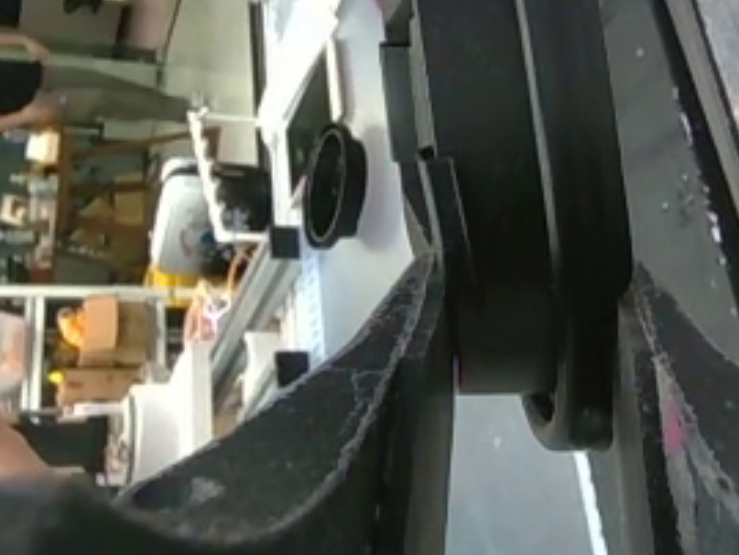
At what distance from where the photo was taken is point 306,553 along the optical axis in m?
0.059

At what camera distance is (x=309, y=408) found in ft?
0.320

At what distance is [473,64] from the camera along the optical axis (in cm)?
12.5

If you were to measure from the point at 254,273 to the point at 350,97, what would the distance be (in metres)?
0.225

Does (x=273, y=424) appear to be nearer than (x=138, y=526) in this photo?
No

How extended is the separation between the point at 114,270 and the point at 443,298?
477.2cm

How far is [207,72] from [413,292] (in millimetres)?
5146

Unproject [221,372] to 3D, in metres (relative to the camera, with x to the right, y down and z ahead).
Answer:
(-0.139, 0.088, 1.098)

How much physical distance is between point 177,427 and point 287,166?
1.097 feet

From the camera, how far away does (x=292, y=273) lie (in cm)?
89.8

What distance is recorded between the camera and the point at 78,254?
4742 mm

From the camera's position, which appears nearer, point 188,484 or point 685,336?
point 188,484

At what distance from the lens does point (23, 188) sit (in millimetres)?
4734

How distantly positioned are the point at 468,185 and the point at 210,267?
13.143 feet

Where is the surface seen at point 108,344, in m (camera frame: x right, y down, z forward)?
(-0.844, 0.207, 3.796)

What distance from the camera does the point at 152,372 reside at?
3.850 meters

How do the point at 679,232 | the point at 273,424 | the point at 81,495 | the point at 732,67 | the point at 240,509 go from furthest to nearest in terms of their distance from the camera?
the point at 679,232
the point at 732,67
the point at 273,424
the point at 240,509
the point at 81,495

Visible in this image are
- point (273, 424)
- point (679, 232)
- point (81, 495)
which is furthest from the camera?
point (679, 232)

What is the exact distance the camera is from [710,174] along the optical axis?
0.376 meters

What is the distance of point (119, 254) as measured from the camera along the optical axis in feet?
15.784

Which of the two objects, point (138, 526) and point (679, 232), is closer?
point (138, 526)

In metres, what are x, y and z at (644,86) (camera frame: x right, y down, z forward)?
(0.109, -0.076, 0.414)

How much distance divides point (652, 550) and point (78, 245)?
15.797 ft
